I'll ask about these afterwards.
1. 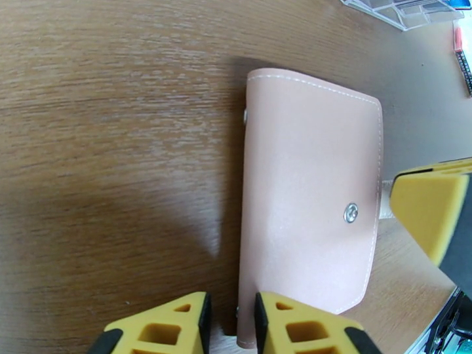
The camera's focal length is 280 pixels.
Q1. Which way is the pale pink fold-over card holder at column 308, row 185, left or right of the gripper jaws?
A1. right

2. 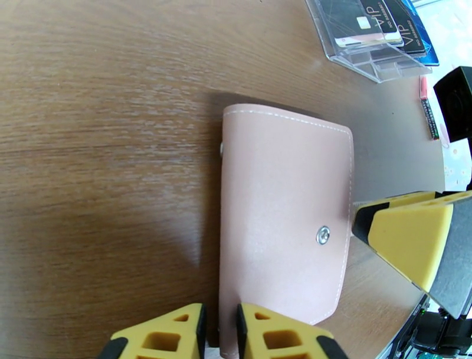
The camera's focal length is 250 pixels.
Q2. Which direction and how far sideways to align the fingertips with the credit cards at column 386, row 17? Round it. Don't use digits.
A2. right: eleven centimetres

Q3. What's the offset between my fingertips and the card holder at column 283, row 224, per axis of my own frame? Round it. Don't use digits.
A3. right: two centimetres, up: three centimetres, forward: two centimetres

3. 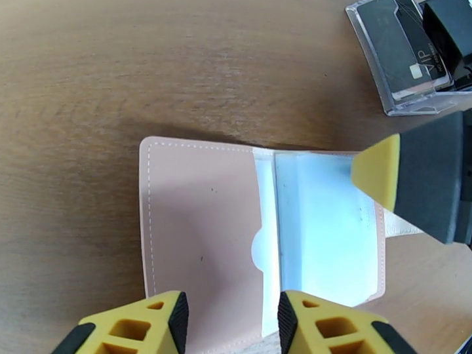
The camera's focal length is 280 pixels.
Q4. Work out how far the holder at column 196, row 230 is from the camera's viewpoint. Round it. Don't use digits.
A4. thirteen centimetres

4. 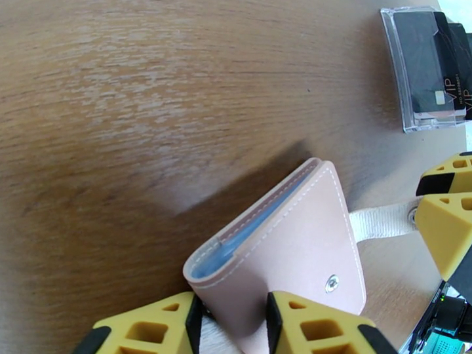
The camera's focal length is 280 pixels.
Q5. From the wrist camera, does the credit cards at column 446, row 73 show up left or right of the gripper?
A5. right

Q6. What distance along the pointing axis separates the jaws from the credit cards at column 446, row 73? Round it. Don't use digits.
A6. eleven centimetres

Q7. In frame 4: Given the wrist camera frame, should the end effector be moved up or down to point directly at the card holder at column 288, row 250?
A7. up

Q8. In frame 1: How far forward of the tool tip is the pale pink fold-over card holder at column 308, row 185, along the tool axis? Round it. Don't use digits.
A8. two centimetres

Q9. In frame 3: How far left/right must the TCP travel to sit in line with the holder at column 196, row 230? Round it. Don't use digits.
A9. left: two centimetres

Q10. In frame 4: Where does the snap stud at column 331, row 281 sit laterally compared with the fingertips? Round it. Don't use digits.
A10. right: four centimetres

